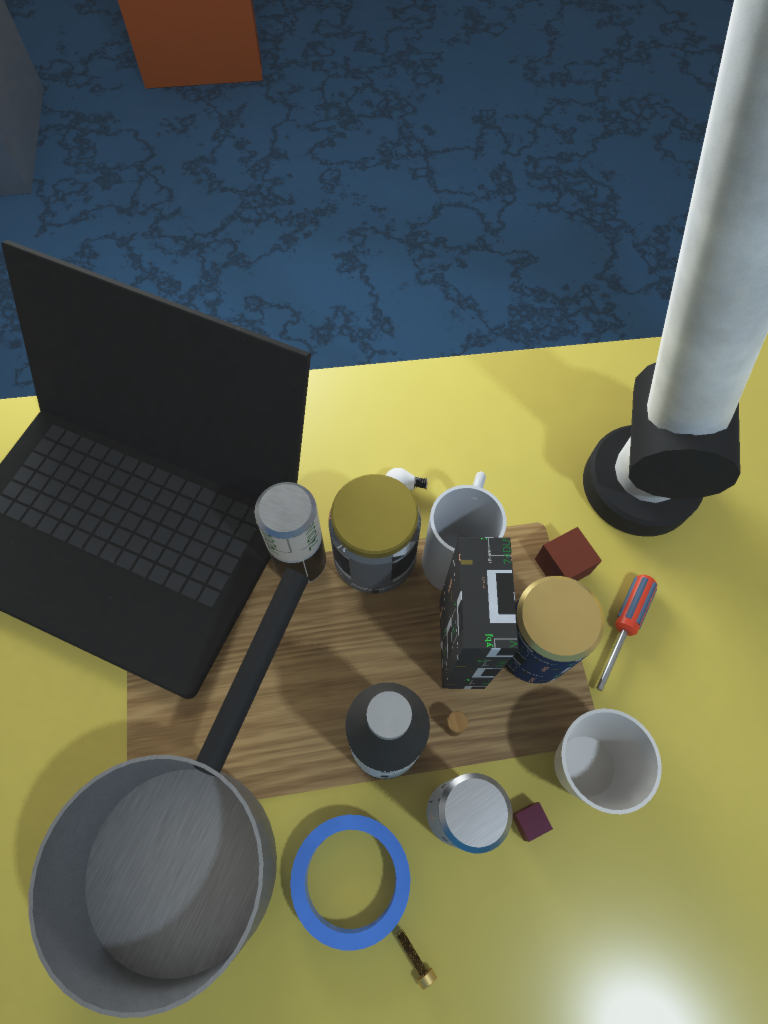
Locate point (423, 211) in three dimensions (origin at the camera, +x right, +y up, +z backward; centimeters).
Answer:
(10.5, 79.7, -179.9)

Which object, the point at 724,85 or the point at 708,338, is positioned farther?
the point at 708,338

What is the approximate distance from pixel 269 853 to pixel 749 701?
463 millimetres

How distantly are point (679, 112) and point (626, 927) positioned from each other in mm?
2162

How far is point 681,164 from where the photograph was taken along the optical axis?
6.182 feet

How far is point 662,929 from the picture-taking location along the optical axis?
1.875ft

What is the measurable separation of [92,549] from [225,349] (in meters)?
0.255

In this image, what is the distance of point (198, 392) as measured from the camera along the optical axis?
64.8 cm

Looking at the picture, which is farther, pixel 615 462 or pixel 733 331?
pixel 615 462

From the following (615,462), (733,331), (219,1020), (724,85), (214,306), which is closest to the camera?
(724,85)

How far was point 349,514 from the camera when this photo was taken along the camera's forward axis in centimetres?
60.0

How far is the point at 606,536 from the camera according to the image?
2.353 ft

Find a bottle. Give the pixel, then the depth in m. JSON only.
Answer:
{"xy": [387, 729], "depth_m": 0.446}

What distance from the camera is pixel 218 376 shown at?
62.6 cm

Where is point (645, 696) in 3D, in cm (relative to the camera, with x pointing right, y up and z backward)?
(25.0, -17.7, -65.0)

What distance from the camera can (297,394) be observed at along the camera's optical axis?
1.985ft

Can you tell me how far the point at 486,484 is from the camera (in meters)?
0.740

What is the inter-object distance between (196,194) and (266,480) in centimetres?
144.2
